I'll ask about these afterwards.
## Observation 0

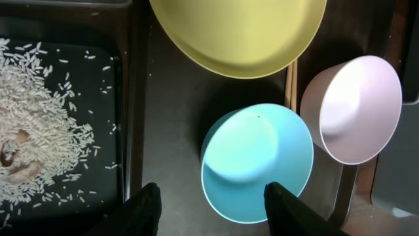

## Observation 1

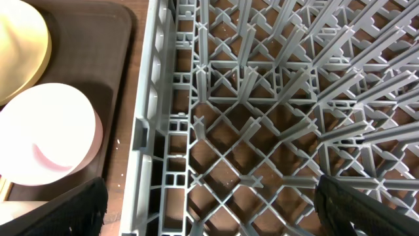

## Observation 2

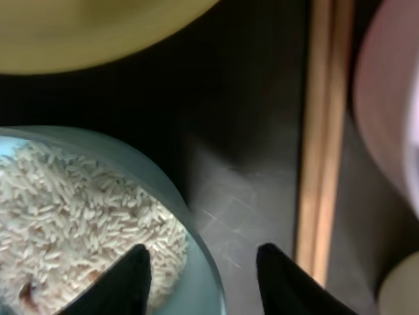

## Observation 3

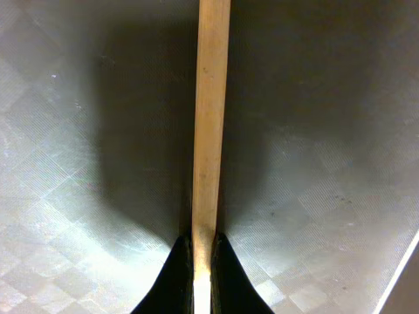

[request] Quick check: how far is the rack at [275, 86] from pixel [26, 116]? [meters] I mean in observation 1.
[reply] 0.323
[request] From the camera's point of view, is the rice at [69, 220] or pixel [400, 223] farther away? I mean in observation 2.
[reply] pixel [400, 223]
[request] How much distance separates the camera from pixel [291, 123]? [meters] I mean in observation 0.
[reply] 0.217
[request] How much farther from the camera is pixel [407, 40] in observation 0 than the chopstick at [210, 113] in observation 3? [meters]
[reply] 0.216
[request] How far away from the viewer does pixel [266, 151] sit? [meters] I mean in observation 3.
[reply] 0.086
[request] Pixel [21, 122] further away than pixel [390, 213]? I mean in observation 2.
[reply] No.
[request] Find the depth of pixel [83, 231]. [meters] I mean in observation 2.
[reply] 0.111
